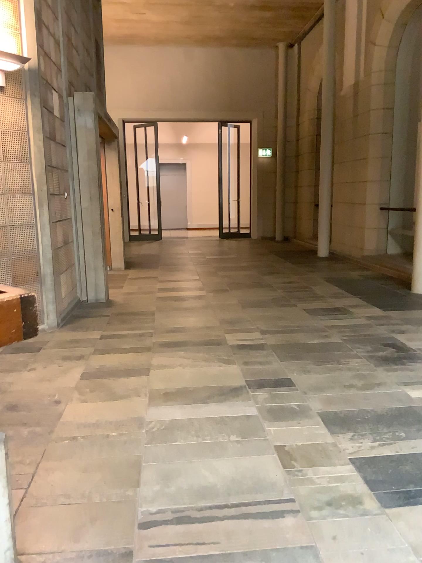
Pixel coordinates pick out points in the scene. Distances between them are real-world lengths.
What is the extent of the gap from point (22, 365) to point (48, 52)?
2.77 metres

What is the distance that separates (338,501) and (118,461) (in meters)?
0.94

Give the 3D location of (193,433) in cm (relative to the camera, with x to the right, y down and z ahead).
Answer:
(-8, 78, 231)

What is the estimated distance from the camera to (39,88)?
4.00 m

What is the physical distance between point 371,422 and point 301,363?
88 centimetres

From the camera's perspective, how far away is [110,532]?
1.64m

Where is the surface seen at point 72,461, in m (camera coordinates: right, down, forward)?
(-0.61, 0.82, 2.06)

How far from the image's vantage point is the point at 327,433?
7.50 ft

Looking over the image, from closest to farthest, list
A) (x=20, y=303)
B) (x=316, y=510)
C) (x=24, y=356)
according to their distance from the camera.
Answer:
(x=20, y=303) < (x=316, y=510) < (x=24, y=356)

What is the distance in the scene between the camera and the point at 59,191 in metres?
4.48

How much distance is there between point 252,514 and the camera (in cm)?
171

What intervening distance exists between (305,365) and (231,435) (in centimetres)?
108

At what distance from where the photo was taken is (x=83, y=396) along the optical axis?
2752 millimetres

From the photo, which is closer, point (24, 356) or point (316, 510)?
point (316, 510)

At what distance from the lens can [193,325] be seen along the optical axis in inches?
165

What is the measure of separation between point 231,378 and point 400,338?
156 cm

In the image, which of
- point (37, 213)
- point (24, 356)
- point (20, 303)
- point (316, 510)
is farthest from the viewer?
point (37, 213)

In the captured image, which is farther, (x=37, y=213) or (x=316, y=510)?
(x=37, y=213)

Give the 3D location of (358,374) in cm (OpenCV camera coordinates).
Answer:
(96, 64, 303)

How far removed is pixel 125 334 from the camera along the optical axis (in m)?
3.97

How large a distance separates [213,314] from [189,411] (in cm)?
202

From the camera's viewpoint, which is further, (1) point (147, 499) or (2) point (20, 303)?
(1) point (147, 499)

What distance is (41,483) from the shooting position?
75.1 inches
